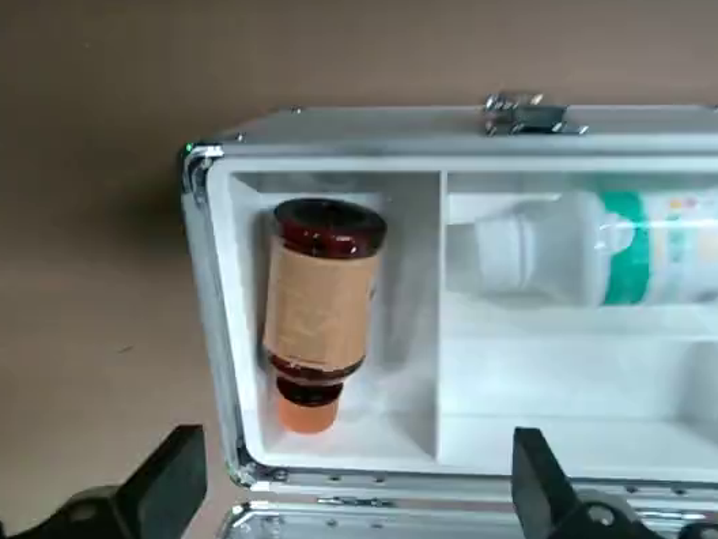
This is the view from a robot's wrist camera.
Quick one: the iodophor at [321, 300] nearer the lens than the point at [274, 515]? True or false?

true

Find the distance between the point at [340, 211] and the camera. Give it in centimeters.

I'd say 20.9 cm.

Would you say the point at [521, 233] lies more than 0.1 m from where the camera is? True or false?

true

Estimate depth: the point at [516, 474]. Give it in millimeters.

132 mm, roughly.

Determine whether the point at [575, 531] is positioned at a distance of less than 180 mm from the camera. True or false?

true

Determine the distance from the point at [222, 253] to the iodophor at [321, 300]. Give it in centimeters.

Looks like 4.3 cm.

